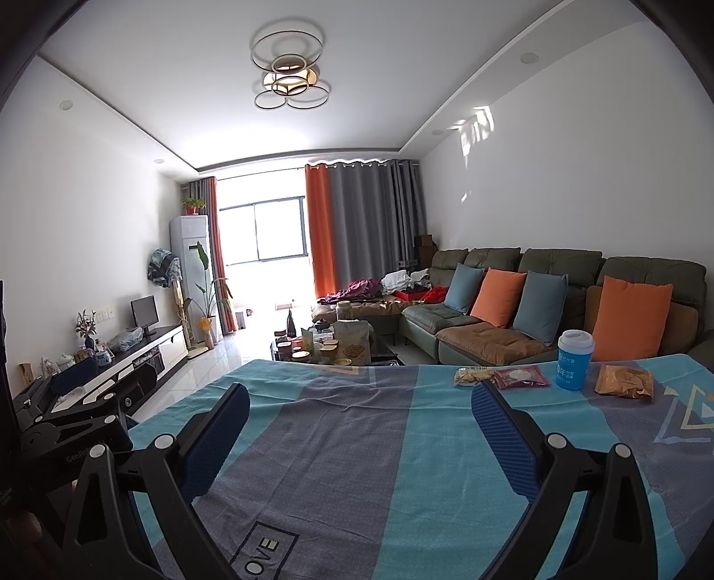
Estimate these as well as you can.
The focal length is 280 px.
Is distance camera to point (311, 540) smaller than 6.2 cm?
Nope
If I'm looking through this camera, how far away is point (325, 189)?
347.8 cm
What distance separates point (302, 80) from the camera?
147.1 cm
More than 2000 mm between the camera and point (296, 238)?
Yep
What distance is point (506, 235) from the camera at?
205.8 cm
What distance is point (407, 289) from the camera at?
289.3 cm
